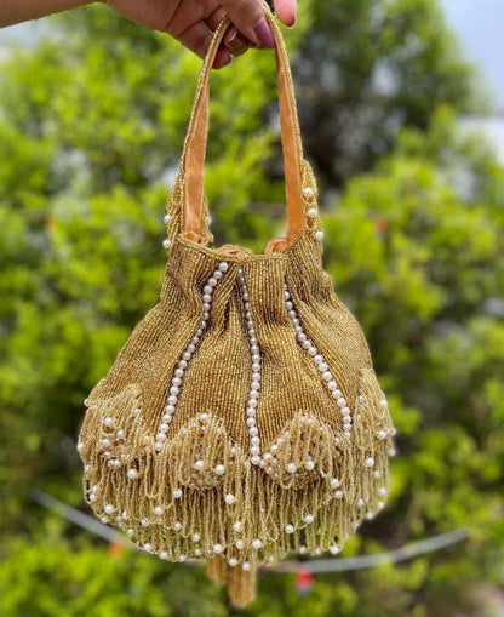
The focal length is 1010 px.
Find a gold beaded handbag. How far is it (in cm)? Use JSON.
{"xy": [238, 388], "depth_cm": 54.8}
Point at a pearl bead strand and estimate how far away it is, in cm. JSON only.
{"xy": [255, 375], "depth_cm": 55.5}
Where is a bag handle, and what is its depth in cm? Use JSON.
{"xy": [201, 138], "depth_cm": 56.8}
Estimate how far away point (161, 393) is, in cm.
55.3
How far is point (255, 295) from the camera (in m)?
0.549
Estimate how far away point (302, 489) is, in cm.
54.7
